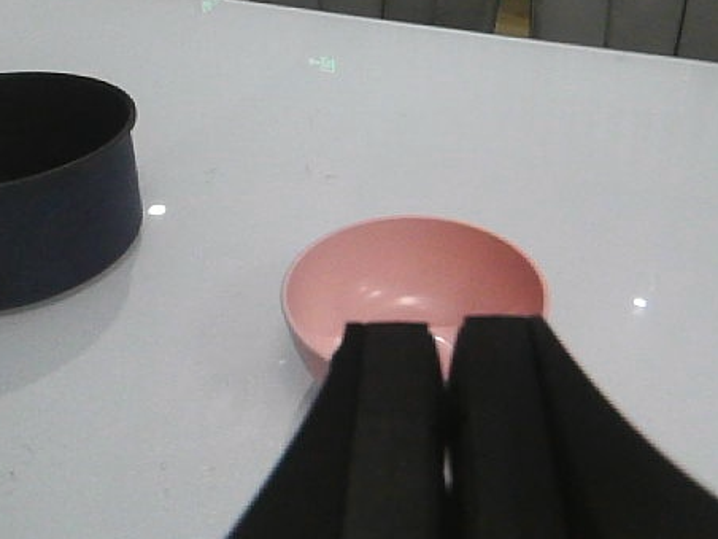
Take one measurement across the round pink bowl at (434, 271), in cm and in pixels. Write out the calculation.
Actual span ≈ 13.3 cm
Opposite edges: (283, 300), (545, 290)
Apparent span = √((545 − 283)² + (300 − 290)²) = 262 px
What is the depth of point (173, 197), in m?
0.574
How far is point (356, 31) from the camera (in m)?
0.928
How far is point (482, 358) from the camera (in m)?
0.109
